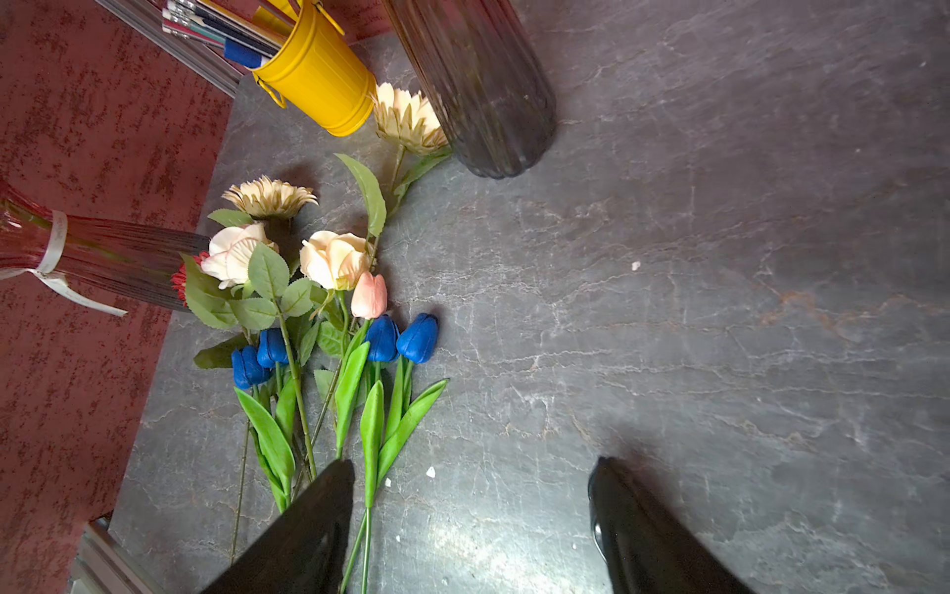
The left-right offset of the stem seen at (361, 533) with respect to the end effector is 103 mm to the left.
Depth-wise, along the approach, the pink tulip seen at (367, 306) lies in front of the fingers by 228 mm.
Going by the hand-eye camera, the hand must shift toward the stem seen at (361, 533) down.
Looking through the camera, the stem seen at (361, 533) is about 313 mm away.
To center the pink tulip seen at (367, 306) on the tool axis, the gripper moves 103 mm to the left and 74 mm down.
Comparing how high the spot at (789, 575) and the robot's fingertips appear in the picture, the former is lower.
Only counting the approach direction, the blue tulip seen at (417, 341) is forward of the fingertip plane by 187 mm.
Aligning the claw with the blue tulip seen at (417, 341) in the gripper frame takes 49 mm to the left and 84 mm down.
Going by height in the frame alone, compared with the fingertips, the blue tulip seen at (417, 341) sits higher.
